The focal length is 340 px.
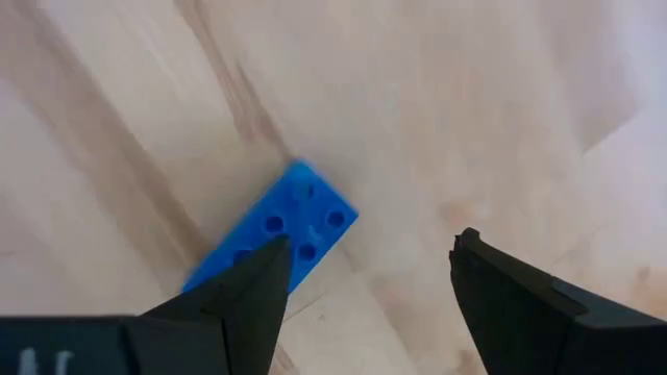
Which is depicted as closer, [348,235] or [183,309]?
[183,309]

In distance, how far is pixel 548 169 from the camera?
177mm

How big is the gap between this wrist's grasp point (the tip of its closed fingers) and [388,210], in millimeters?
46

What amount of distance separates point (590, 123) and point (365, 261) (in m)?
0.144

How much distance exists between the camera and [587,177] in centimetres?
18.5

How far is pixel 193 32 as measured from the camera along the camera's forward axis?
0.399ft

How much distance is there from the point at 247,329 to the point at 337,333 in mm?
92

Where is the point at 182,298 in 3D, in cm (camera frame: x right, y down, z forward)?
(-3.0, 2.1, 6.5)

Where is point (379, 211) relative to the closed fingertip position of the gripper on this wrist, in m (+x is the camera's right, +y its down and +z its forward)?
(0.009, -0.009, 0.043)

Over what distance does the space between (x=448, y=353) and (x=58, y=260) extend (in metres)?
0.175

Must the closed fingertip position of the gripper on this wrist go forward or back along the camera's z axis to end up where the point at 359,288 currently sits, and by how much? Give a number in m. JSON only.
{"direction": "forward", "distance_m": 0.044}

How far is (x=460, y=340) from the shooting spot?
174mm

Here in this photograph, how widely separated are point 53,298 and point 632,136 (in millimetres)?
287

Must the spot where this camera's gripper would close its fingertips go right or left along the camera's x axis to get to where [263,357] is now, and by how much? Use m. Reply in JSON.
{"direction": "left", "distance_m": 0.028}

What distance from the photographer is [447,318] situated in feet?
0.557

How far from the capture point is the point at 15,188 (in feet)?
0.369

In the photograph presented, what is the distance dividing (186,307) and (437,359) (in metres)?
0.150

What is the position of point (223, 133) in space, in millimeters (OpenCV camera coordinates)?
(-43, -22, 129)

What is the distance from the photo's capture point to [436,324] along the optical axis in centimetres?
16.8

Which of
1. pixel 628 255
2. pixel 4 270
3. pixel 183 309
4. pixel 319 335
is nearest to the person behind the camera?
pixel 183 309

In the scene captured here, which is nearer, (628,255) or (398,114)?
(398,114)

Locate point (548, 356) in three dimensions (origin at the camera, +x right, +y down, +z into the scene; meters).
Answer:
(0.039, 0.031, 0.062)

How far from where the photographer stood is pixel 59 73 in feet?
0.367

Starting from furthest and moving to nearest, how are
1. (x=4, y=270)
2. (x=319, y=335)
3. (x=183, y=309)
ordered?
1. (x=319, y=335)
2. (x=4, y=270)
3. (x=183, y=309)

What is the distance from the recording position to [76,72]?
11.3 centimetres

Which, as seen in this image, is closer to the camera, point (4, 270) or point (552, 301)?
point (552, 301)
